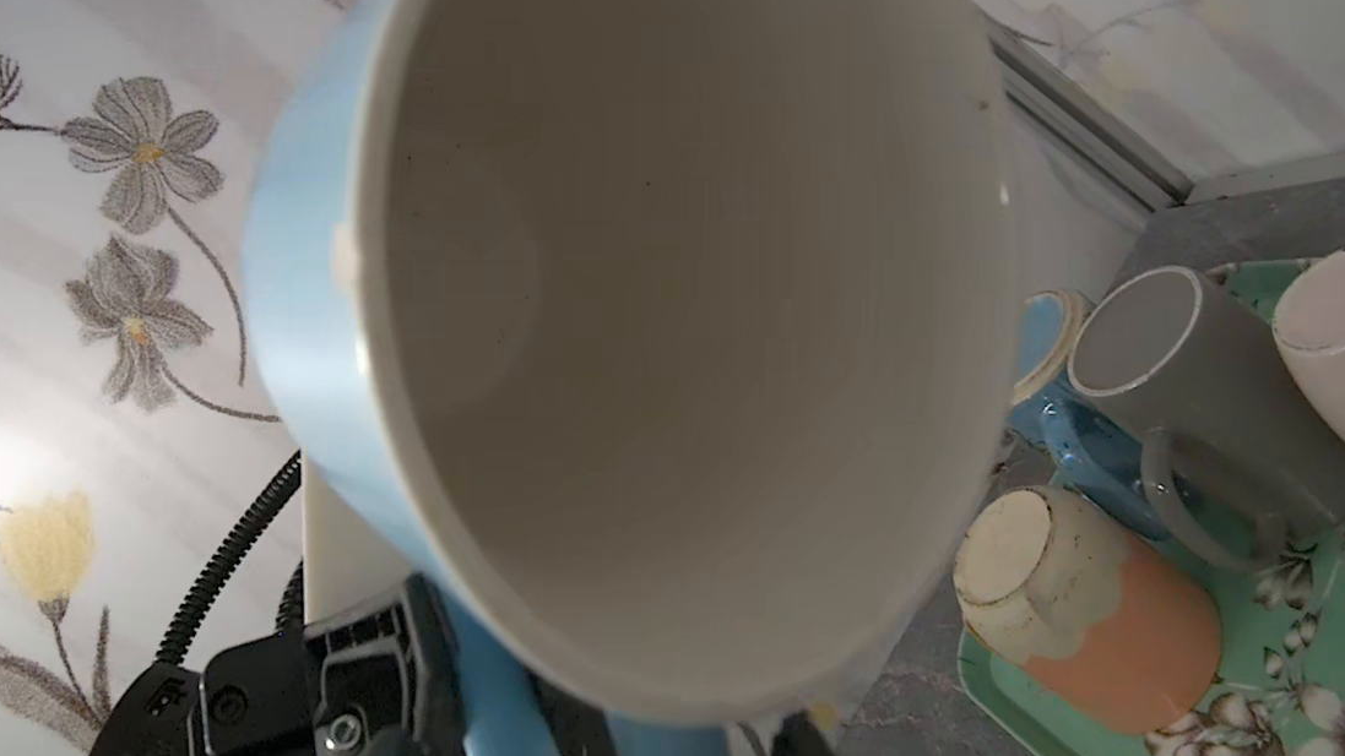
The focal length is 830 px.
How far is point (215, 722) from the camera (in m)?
0.18
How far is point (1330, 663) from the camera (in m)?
0.36
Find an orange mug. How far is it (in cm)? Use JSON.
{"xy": [1082, 607], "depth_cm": 40.0}
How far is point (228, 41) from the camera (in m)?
0.64
